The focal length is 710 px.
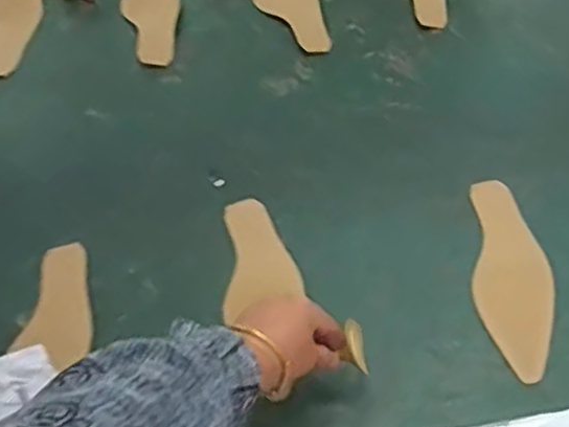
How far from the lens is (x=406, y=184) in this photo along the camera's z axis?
80.6 centimetres

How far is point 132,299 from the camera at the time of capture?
0.785 meters

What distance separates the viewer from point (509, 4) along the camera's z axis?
38.02 inches

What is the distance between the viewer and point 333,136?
859mm

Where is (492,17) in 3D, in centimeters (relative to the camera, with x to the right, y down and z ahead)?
(29.4, -27.7, 95.7)

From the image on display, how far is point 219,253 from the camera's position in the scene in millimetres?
791

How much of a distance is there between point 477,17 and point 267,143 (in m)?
0.360

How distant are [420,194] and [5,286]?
1.501 ft

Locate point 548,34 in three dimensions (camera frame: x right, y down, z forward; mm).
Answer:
(362, -246, 916)

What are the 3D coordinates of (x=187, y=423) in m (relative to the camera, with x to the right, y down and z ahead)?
(-0.057, 0.131, 0.463)

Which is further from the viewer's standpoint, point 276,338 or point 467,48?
point 467,48

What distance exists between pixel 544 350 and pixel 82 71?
0.709 meters

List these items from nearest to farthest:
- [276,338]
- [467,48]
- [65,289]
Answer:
1. [276,338]
2. [65,289]
3. [467,48]

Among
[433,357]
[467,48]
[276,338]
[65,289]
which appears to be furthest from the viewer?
[467,48]

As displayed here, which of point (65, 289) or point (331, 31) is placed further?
point (331, 31)

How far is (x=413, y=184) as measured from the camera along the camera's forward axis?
805mm

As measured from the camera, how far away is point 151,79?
0.975m

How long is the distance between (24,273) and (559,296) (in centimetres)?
56.6

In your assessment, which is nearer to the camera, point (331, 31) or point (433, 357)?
point (433, 357)

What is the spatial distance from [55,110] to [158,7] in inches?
8.49

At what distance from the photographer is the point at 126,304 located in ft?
2.570

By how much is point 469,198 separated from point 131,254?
14.89 inches

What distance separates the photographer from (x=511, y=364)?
647mm
